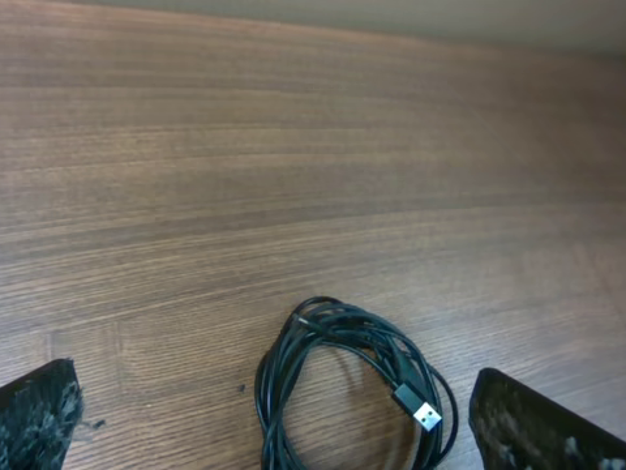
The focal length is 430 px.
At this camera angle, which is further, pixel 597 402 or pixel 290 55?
pixel 290 55

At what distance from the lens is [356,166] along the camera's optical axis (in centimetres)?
38.1

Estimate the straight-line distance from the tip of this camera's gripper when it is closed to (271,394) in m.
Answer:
0.163

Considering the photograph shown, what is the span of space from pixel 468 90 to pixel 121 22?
378mm

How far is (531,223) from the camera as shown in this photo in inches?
17.15

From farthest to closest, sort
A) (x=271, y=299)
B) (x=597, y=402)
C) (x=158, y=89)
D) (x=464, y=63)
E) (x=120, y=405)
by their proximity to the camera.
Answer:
(x=464, y=63) → (x=597, y=402) → (x=158, y=89) → (x=271, y=299) → (x=120, y=405)

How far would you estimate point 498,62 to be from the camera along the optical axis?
1.848 feet

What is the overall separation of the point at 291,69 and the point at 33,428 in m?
0.386

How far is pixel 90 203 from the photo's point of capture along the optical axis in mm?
272

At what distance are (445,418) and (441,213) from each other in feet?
0.576

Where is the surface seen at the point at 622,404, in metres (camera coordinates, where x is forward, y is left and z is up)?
(0.371, -0.258, -0.141)

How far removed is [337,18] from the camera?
0.469m

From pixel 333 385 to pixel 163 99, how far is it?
254 millimetres

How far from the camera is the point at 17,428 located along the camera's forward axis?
0.070 meters

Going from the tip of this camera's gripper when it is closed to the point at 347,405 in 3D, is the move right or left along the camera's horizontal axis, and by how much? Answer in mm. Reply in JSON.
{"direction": "right", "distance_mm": 30}

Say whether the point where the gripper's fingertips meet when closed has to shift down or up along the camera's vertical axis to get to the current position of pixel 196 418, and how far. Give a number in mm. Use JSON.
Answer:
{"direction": "down", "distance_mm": 72}

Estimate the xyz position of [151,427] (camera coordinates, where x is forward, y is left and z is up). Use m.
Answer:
(0.228, 0.090, -0.107)

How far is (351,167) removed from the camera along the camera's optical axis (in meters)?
0.377

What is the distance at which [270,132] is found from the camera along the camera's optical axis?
36.0 cm

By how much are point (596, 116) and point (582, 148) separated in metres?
0.089

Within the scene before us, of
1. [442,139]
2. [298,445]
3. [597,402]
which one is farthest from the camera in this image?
[442,139]

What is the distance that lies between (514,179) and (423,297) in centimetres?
20.1

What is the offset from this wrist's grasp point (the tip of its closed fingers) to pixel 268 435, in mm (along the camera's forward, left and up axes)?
(135, 17, -76)

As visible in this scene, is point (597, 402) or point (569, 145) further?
point (569, 145)

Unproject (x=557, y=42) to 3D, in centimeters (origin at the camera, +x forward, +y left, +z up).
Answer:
(63.5, -35.2, 27.8)

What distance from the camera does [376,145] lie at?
402 millimetres
